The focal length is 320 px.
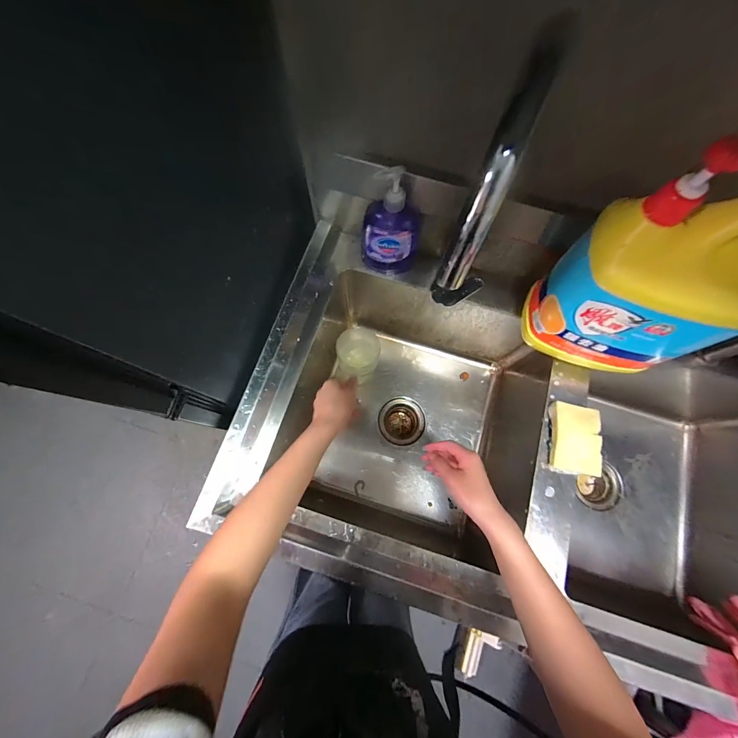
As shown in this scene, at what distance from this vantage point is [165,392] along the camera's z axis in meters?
0.357

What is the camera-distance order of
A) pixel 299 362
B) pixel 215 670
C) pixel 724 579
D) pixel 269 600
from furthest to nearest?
pixel 269 600, pixel 724 579, pixel 299 362, pixel 215 670

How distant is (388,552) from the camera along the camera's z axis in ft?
1.531

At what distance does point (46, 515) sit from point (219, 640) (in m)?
1.574

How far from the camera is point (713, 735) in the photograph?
0.440m

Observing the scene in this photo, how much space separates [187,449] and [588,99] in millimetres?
1513

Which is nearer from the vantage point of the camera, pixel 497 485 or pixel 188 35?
pixel 188 35

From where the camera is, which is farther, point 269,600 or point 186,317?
point 269,600

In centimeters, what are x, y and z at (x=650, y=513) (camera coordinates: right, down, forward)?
(63.9, 32.8, 72.5)

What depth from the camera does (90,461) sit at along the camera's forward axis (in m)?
1.287

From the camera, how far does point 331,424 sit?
0.446 meters

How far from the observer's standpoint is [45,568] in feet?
4.002

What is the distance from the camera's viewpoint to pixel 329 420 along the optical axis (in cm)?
44.7

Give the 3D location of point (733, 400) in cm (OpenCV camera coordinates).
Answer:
(79.1, 6.8, 69.1)

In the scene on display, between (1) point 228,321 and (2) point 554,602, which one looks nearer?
(2) point 554,602

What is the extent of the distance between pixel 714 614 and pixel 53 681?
2.098m

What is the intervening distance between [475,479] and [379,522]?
341 millimetres

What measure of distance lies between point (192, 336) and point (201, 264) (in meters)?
0.102

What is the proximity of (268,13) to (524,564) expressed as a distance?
2.343ft

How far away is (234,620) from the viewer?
29.1 cm

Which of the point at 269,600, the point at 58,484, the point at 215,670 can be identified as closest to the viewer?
the point at 215,670

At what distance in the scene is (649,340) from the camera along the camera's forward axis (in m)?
0.412

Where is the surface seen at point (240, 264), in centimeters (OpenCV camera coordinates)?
(-20.0, -16.2, 49.4)
